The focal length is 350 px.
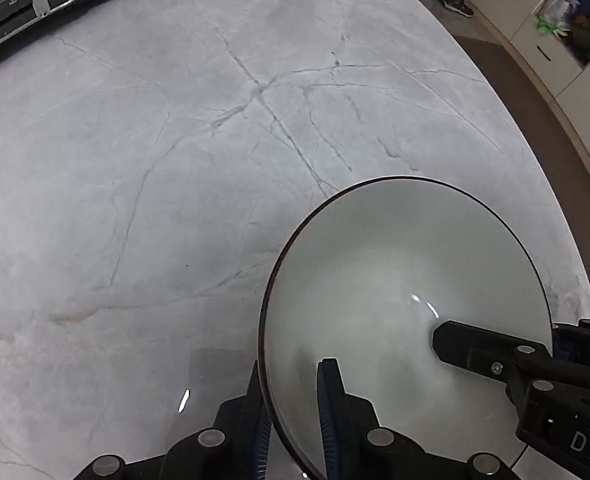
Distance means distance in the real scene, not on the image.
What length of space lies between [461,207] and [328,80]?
0.144m

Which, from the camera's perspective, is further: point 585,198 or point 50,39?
point 585,198

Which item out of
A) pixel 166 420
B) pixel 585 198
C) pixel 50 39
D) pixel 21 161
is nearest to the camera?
pixel 166 420

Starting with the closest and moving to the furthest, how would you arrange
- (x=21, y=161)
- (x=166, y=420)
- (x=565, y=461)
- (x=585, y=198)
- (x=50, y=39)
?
(x=565, y=461), (x=166, y=420), (x=21, y=161), (x=50, y=39), (x=585, y=198)

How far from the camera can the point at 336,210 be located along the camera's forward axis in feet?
0.389

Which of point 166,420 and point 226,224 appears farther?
point 226,224

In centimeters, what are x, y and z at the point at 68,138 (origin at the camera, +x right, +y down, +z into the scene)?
(-13.8, -6.7, 17.5)

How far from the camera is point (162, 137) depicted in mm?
184

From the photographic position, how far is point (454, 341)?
5.44 inches

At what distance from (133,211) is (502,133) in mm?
274

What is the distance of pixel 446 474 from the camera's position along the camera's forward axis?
5.9cm

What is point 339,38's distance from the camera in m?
0.246

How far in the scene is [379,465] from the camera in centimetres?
6.3

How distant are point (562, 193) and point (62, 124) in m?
1.954

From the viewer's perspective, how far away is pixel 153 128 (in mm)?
185

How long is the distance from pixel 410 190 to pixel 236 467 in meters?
0.106

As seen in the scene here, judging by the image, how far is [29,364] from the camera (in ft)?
0.413

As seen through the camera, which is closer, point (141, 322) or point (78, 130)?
point (141, 322)

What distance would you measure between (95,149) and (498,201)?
0.851ft

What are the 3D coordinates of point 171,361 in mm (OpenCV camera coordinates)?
(-56, 53, 141)

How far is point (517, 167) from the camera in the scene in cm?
23.0

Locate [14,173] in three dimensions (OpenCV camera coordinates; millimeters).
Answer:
(-173, -48, 161)

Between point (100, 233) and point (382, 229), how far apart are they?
135mm
